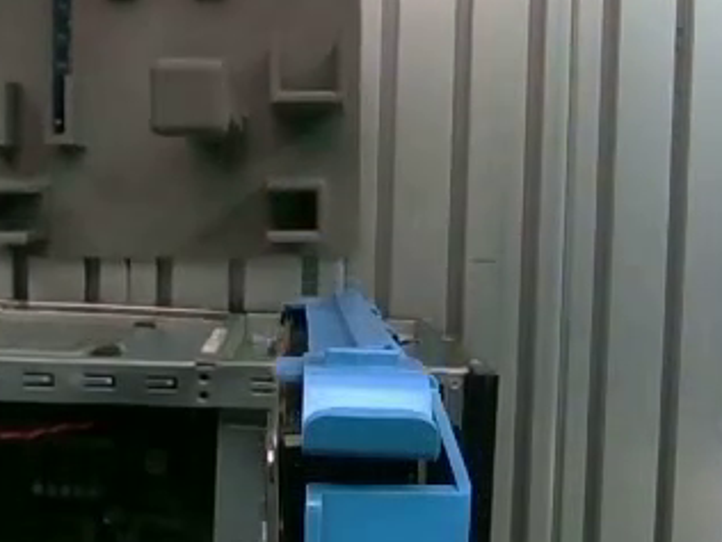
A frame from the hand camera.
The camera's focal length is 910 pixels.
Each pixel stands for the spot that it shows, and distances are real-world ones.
The segment joining the spot at pixel x=346, y=14 and the spot at pixel x=87, y=314 has a length of 20.9 cm.
Relative to the camera, the spot at pixel x=35, y=184 sits at a depth of 45.5 cm.
The range from the camera to the spot at pixel x=353, y=206 is 49.3 cm.
The spot at pixel x=35, y=467 lies at roughly 47.5 cm from the camera.
The Euclidean distance from the spot at pixel x=353, y=206 to the spot at pixel x=35, y=467 measures 22.0 cm.
Depth-wise, of the spot at pixel x=400, y=314 and the spot at pixel x=87, y=314, the nearer is the spot at pixel x=87, y=314.
